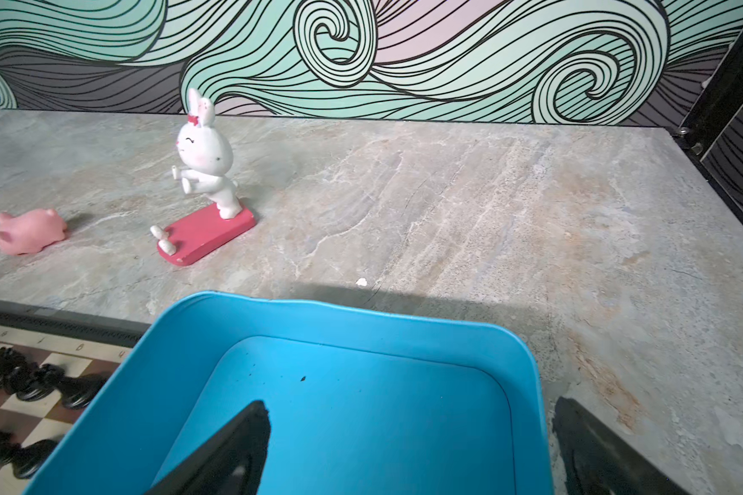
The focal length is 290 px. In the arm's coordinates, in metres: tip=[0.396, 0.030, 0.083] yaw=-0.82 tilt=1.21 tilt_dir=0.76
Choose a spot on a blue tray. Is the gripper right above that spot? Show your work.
Blue tray: pixel (405, 407)
Spot straight below the gripper: (410, 460)
Error right in the image ~ -0.002 m
Error up in the image ~ 0.024 m
Image right, in the arm's axes = (cos(yaw), sin(yaw)) = (cos(-0.82), sin(-0.82)) = (0.682, -0.731)
Image up, in the arm's axes = (-sin(yaw), cos(yaw)) = (0.731, 0.682)
Move = error right * image right + error up * image up = -0.002 * (0.682, -0.731) + 0.024 * (0.731, 0.682) = (0.016, 0.018) m
Target = tip + move = (0.396, 0.030) + (0.016, 0.018) = (0.412, 0.048) m
Length of the move = sqrt(0.016**2 + 0.018**2) = 0.024 m
Lined up (within 0.02 m)? 0.024 >= 0.02, so no
